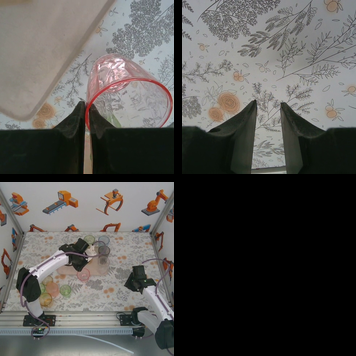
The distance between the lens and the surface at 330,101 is 18.7 cm.
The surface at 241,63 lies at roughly 19.9 cm from the camera.
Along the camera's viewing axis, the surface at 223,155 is 5.5 cm out.
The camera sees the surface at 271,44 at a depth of 17.8 cm.
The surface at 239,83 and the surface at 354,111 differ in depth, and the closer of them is the surface at 354,111.
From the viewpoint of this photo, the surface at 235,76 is 21.0 cm away.
